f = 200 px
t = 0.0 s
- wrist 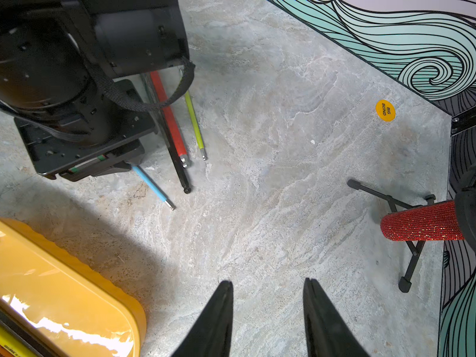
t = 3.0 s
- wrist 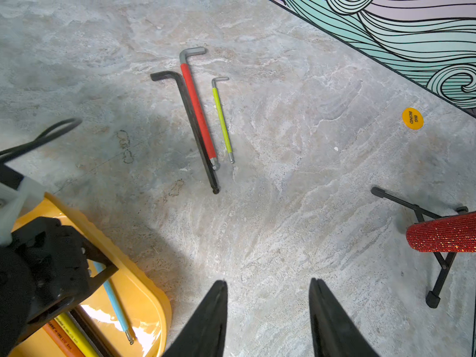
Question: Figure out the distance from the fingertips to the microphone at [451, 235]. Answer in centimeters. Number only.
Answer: 27.6

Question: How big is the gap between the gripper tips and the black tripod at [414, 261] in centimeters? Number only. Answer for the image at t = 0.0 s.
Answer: 37.3

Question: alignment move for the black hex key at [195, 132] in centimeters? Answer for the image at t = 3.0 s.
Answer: 11.6 to the left; 0.1 up

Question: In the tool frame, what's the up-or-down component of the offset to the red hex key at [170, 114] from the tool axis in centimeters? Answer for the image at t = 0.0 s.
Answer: 3.0 up

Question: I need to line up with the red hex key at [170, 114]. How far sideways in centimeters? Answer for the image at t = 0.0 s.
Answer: 14.9 to the left

